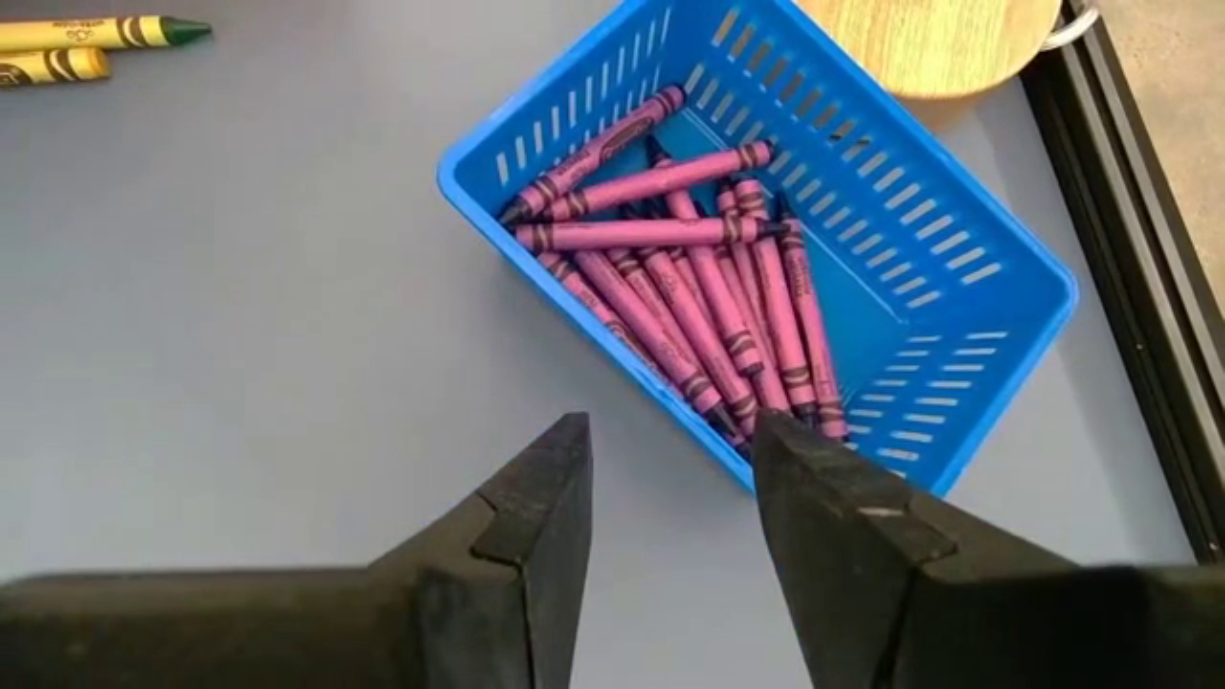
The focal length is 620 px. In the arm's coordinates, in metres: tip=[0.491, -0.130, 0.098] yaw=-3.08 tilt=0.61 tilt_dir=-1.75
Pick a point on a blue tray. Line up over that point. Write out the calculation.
Blue tray: at (900, 288)
Spot straight below the gripper: (596, 468)
Offset right in the picture ~ 0.107 m
Offset up in the picture ~ 0.064 m
Picture right, in the arm's axes = (cos(yaw), sin(yaw)) = (cos(-3.08), sin(-3.08)) = (-0.998, -0.062)
Picture up, in the arm's axes = (-sin(yaw), cos(yaw)) = (0.062, -0.998)
Move = offset right * picture right + offset up * picture up = 0.107 * (-0.998, -0.062) + 0.064 * (0.062, -0.998) = (-0.103, -0.071) m
Goal = tip + move = (0.491, -0.130) + (-0.103, -0.071) = (0.388, -0.201) m
Length of the move = sqrt((-0.103)**2 + (-0.071)**2) = 0.125 m
Lined up to begin with (within 0.02 m)? 0.125 >= 0.02, so no
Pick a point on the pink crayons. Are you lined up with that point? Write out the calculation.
Pink crayons: at (691, 268)
Spot straight below the gripper: (596, 468)
Offset right in the picture ~ 0.029 m
Offset up in the picture ~ 0.065 m
Picture right, in the arm's axes = (cos(yaw), sin(yaw)) = (cos(-3.08), sin(-3.08)) = (-0.998, -0.062)
Picture up, in the arm's axes = (-sin(yaw), cos(yaw)) = (0.062, -0.998)
Move = offset right * picture right + offset up * picture up = 0.029 * (-0.998, -0.062) + 0.065 * (0.062, -0.998) = (-0.025, -0.067) m
Goal = tip + move = (0.491, -0.130) + (-0.025, -0.067) = (0.466, -0.197) m
Length of the move = sqrt((-0.025)**2 + (-0.067)**2) = 0.072 m
Lined up (within 0.02 m)? 0.072 >= 0.02, so no
